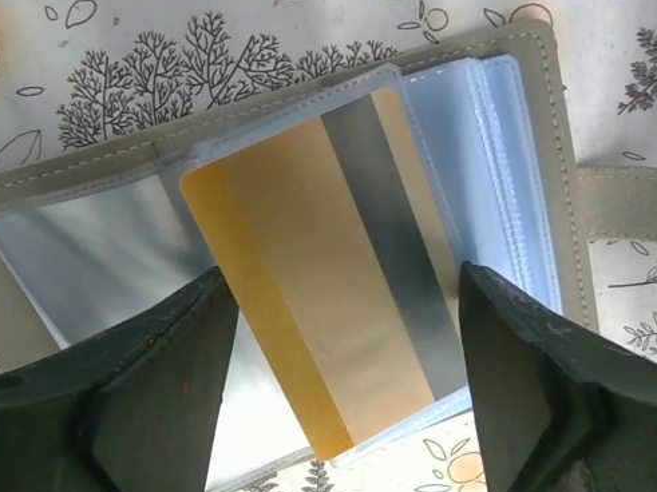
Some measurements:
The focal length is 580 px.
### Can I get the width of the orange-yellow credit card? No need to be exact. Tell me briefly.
It's about 5 cm across.

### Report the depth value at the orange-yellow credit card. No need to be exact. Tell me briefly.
Approximately 13 cm.

